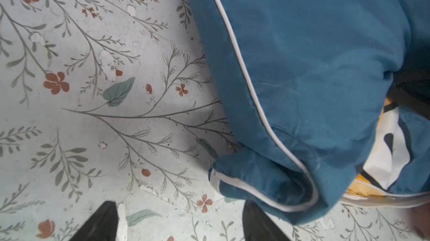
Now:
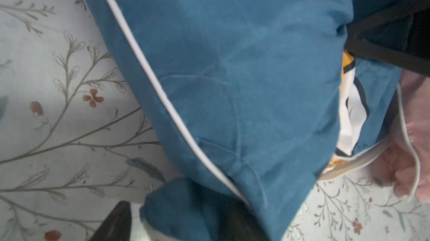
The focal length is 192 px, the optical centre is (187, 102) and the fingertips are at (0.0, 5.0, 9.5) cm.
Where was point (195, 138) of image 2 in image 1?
[269, 123]
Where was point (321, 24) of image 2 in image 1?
[371, 67]
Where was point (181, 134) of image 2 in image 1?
[261, 119]
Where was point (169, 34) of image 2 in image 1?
[264, 58]
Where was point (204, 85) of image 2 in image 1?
[282, 92]
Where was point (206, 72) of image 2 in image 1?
[285, 84]
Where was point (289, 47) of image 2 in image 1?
[342, 79]
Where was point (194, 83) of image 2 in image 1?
[275, 90]
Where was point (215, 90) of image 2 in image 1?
[289, 96]
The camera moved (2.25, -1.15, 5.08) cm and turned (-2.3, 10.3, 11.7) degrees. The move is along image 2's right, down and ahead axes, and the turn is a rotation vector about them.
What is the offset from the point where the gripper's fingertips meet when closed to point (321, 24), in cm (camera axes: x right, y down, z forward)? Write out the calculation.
Same point in image 1: (371, 67)
Lens distortion: small
With the camera's turn undone = (371, 67) rotated by (2.3, -10.3, -11.7) degrees = (306, 35)
Shift in x = 306 − 321 = -15 px
Pixels from centre = 306 − 187 = 119 px
Depth = (focal length × move right − pixels from centre × move ahead) ÷ shift = (192 × 2.25 − 119 × 5.08) ÷ (-15) = (432 − 604.52) ÷ (-15) = -172.52 ÷ (-15) = 11.5 cm
Right of the camera ≈ 8.1 cm
Down from the camera ≈ -4.4 cm
From the fingertips = (right, down, depth) − fingertips = (8.1, -4.4, 11.5) − (0.0, 5.0, 9.5) = (8.1, -9.4, 2.0) cm
Would the fingertips close on that exact spot? no
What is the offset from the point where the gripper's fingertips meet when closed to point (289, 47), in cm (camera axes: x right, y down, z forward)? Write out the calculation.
Same point in image 1: (342, 79)
Lens distortion: small
With the camera's turn undone = (342, 79) rotated by (2.3, -10.3, -11.7) degrees = (285, 50)
Shift in x = 285 − 289 = -4 px, too small to triangulate
Estimated depth ≈ 9.2 cm
Right of the camera ≈ 5.0 cm
Down from the camera ≈ -2.5 cm
From the fingertips = (right, down, depth) − fingertips = (5.0, -2.5, 9.2) − (0.0, 5.0, 9.5) = (5.0, -7.5, -0.3) cm
Would the fingertips close on that exact spot? no
